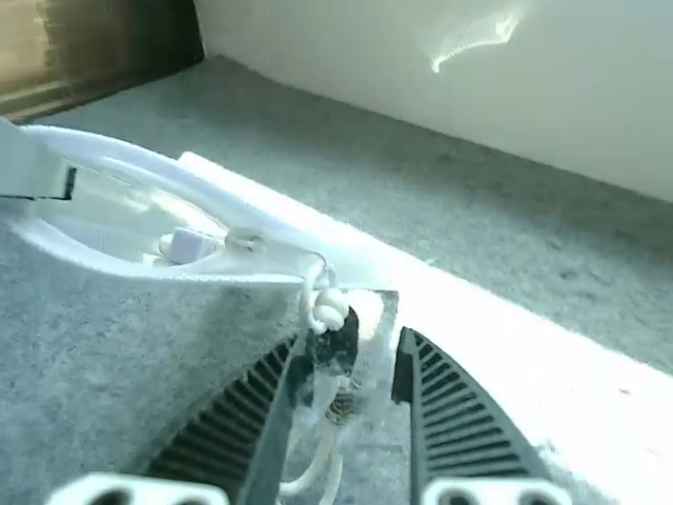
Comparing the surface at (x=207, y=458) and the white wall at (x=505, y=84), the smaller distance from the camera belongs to the surface at (x=207, y=458).
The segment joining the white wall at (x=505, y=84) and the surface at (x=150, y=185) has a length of thirty-six centimetres.
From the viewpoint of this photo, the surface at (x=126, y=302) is thirty-three centimetres away.
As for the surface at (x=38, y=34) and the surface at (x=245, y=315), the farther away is the surface at (x=38, y=34).
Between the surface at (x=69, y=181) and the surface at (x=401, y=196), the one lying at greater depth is the surface at (x=401, y=196).
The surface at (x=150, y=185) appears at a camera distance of seventeen centimetres.
